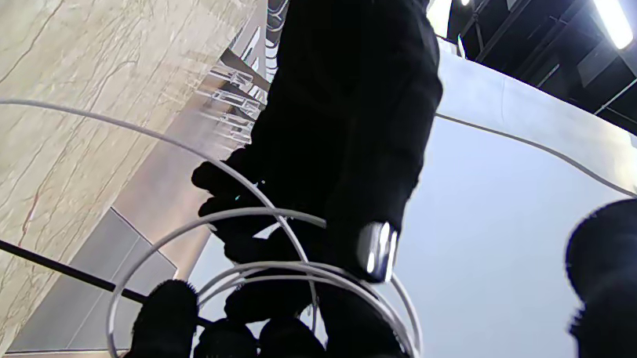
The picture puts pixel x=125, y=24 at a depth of 38.3 cm.
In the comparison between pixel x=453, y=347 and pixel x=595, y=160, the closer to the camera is pixel x=453, y=347.
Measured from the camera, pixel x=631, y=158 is 129.4 cm away.
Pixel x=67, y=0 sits 28.3 cm from the camera.
